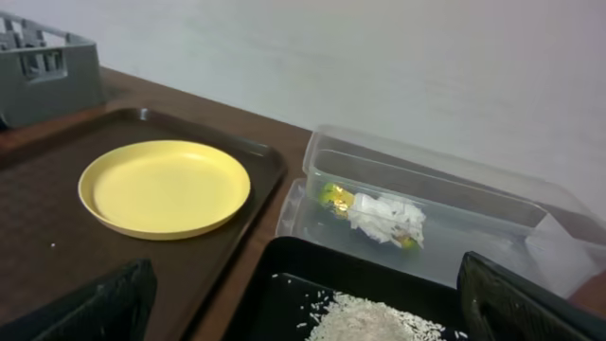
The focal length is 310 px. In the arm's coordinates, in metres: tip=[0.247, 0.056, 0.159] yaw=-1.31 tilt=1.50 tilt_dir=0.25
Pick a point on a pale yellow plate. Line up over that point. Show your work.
Pale yellow plate: pixel (165, 188)
Where the gripper would land: below the picture
Offset right in the picture ≈ -0.141 m
Offset up in the picture ≈ 0.247 m
Picture right, in the arm's axes = (cos(yaw), sin(yaw)) = (cos(-1.31), sin(-1.31)) = (0.258, -0.966)
Picture up, in the arm's axes = (-sin(yaw), cos(yaw)) = (0.966, 0.258)
Move = offset right × picture right + offset up × picture up = -0.141 × (0.258, -0.966) + 0.247 × (0.966, 0.258) = (0.202, 0.200) m
Target = tip + move = (0.247, 0.056) + (0.202, 0.200) = (0.449, 0.256) m
Distance to move = √(0.202² + 0.200²) = 0.284 m
Lined up already (within 0.02 m)? 0.284 ≥ 0.02, so no
